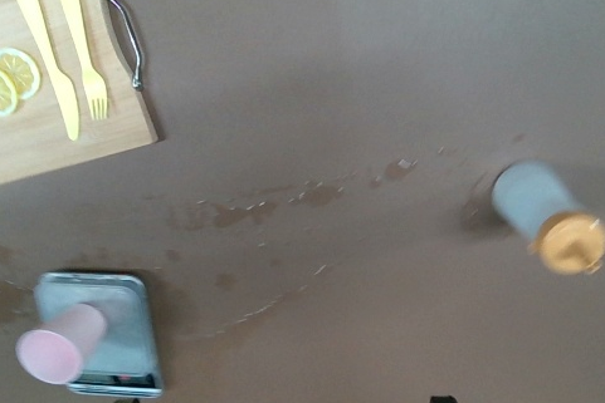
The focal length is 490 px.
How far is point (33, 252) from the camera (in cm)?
66.9
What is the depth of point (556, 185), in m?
0.491
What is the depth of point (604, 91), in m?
0.517
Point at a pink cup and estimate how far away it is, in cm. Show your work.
Pixel: (53, 350)
Edges: (51, 321), (81, 373)
Size in the image = sqrt((81 - 51)^2 + (373 - 321)^2) = 60 px
True size ≈ 7.2 cm
Depth = focal length * true size / size in the image = 490 * 7.2 / 60 = 58.8 cm
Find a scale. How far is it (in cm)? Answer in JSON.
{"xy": [122, 368], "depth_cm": 67.8}
